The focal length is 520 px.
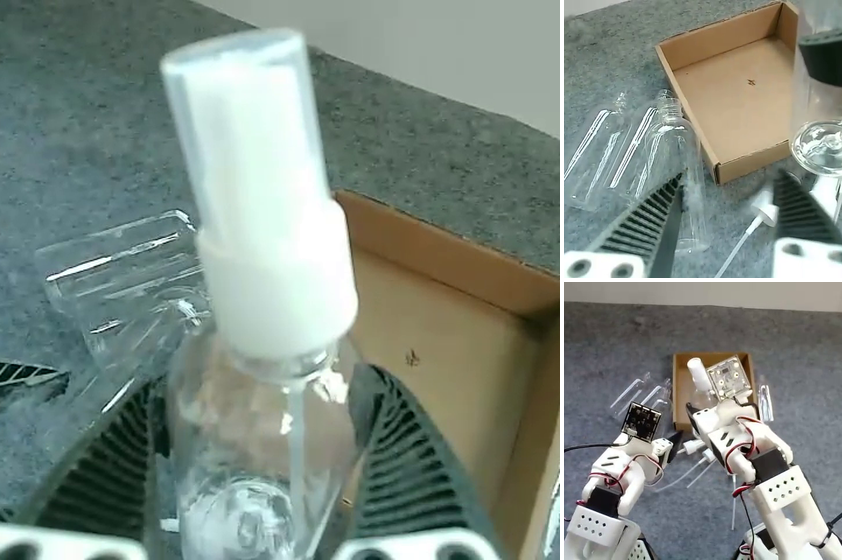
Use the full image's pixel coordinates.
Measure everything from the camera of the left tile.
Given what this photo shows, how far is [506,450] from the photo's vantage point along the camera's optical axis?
0.872 ft

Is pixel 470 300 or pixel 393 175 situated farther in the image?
pixel 393 175

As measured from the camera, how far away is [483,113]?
40.7 cm

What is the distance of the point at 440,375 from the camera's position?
288mm

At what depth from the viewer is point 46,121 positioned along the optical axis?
0.387 metres

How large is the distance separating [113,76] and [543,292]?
0.346 metres

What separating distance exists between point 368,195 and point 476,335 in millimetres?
119

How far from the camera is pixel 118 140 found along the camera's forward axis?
0.379 metres

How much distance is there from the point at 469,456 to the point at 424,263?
0.111 metres

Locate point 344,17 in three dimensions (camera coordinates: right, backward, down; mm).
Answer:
(51, -415, -206)

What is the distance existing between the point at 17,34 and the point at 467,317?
0.421 m

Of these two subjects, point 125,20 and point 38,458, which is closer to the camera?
point 38,458

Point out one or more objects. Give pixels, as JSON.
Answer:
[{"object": "bottle", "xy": [269, 397]}]

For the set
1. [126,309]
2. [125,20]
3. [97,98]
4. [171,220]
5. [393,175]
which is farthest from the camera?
[125,20]

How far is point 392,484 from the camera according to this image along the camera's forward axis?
8.9 cm

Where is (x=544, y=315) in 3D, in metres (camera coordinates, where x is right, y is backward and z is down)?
(0.149, -0.298, 0.020)

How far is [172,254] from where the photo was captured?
32.7 cm

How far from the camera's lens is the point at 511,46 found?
1.199 feet
